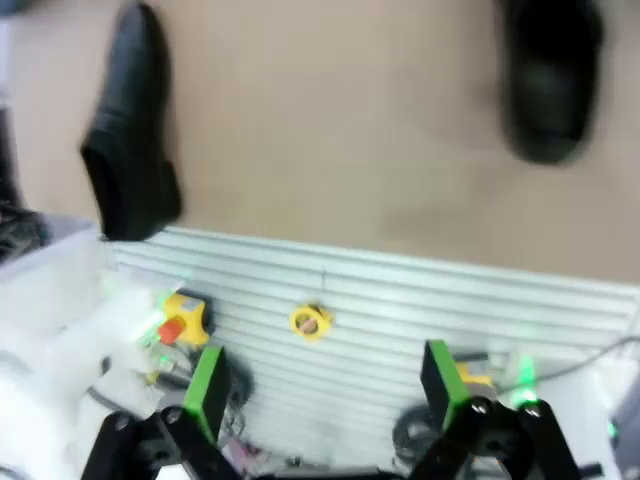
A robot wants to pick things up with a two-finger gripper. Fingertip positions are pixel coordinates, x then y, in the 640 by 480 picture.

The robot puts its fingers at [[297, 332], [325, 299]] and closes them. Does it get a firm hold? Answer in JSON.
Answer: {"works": true}

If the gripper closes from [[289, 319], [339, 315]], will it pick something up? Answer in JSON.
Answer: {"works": true}

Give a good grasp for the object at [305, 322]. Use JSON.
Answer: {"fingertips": [[293, 302], [329, 332]]}

